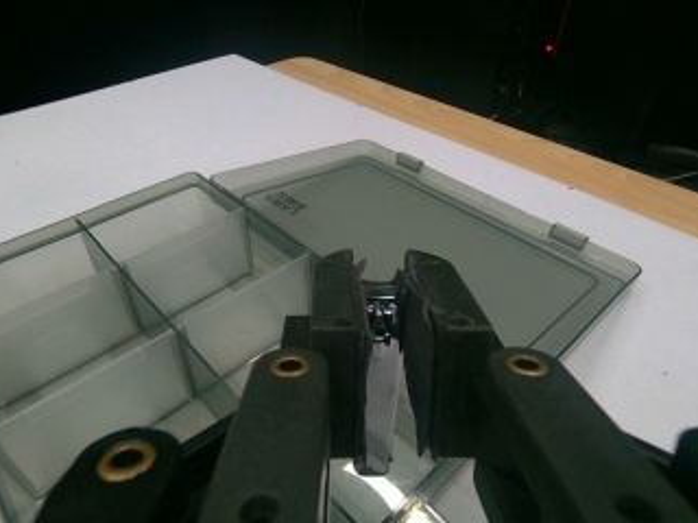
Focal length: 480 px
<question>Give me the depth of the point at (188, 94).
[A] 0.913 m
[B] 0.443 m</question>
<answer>[B]</answer>
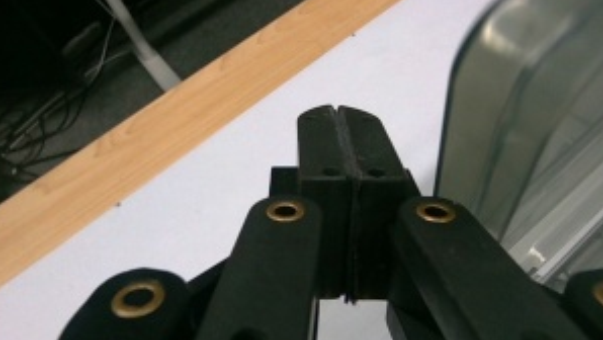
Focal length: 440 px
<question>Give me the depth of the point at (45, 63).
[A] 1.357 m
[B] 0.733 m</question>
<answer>[A]</answer>
